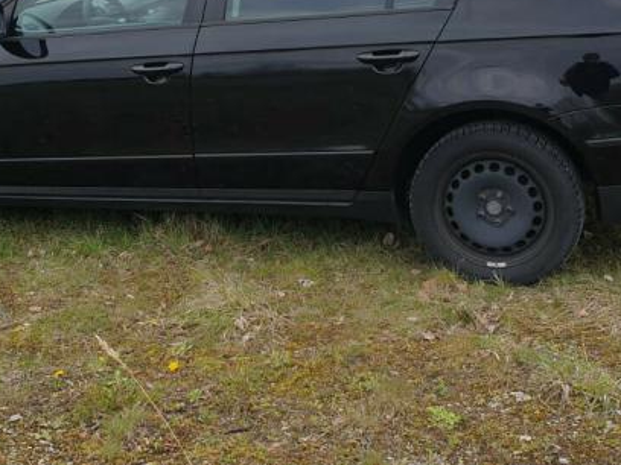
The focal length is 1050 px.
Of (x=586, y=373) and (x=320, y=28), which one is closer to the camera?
(x=586, y=373)

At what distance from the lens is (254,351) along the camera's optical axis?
3.91 meters

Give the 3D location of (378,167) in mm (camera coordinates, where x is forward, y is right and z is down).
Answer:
(4415, 284, -274)

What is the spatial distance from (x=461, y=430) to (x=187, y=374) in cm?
100

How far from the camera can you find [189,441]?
333 centimetres

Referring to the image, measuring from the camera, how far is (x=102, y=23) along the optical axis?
473 centimetres

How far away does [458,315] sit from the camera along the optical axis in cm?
409

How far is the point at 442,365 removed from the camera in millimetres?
3721

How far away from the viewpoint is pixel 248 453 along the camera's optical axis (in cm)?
325

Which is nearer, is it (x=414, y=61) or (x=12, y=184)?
(x=414, y=61)

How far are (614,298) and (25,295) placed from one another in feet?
8.04

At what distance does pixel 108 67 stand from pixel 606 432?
8.64 ft

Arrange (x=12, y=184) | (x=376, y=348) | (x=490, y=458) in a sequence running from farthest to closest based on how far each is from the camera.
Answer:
(x=12, y=184), (x=376, y=348), (x=490, y=458)

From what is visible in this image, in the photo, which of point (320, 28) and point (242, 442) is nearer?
point (242, 442)

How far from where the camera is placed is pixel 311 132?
14.6 feet

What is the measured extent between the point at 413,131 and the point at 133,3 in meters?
1.44

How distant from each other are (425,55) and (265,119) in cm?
76

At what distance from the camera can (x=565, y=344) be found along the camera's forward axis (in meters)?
3.85

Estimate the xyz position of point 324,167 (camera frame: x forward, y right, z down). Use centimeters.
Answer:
(450, 6, -28)

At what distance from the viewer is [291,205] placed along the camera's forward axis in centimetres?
465

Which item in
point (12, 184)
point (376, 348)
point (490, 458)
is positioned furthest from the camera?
point (12, 184)

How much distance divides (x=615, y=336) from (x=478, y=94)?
1040 mm

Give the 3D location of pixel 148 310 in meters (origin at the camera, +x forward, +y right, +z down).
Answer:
(4.31, -0.66, 0.32)
